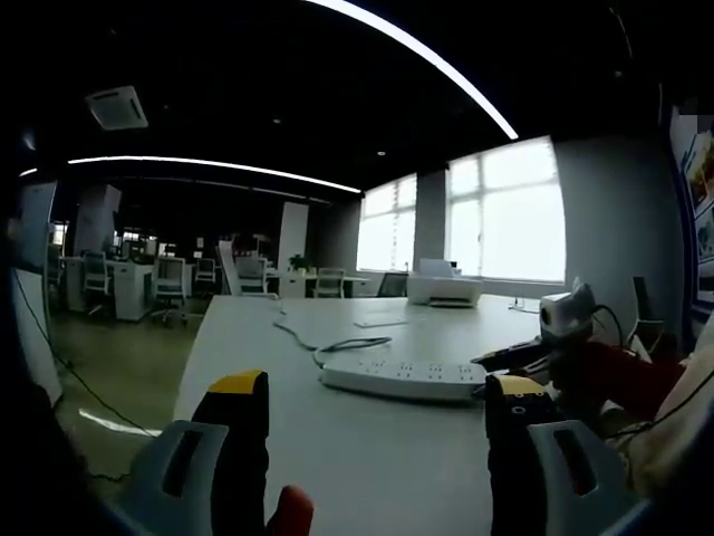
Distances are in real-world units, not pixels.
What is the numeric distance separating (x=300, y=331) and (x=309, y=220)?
618.3cm

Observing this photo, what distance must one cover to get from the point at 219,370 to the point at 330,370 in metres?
0.18

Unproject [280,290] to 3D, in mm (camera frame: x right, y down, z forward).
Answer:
(-1261, 292, 3039)

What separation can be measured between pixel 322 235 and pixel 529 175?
5.28 metres

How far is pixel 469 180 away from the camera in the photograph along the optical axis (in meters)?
3.08

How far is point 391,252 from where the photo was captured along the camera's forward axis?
434.1 centimetres

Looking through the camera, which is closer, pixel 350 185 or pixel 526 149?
pixel 526 149

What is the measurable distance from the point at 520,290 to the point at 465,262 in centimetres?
89.7

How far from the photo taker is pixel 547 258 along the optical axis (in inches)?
86.89

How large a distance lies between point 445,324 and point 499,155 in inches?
117.96

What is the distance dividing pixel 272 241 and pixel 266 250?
12.60 inches

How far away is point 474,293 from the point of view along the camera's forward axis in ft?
4.14

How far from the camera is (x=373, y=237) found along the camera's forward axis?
4799 mm

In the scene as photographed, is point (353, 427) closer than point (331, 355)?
Yes

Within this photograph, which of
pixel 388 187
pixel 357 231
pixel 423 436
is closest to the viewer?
pixel 423 436

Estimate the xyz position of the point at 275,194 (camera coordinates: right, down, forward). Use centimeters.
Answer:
(-251.0, -191.6, 545.8)

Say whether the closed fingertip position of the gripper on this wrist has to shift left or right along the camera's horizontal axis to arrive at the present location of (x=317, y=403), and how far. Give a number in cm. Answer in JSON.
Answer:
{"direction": "left", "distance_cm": 6.5}

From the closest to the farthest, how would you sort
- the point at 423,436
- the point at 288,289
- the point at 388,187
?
the point at 423,436 < the point at 288,289 < the point at 388,187

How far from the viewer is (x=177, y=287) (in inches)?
93.43

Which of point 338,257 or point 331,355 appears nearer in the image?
point 331,355

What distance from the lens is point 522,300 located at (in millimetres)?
1603

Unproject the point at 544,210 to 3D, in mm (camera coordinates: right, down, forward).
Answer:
(2083, -713, 2214)

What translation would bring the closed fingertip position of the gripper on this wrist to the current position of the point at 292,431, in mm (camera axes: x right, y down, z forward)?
(-78, 112, 60)

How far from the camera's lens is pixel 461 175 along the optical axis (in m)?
3.19

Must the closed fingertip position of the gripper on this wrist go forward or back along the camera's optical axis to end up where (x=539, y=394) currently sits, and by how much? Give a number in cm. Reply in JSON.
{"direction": "back", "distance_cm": 3.8}

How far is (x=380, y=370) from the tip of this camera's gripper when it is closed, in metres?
0.19

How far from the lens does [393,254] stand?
429.7 centimetres
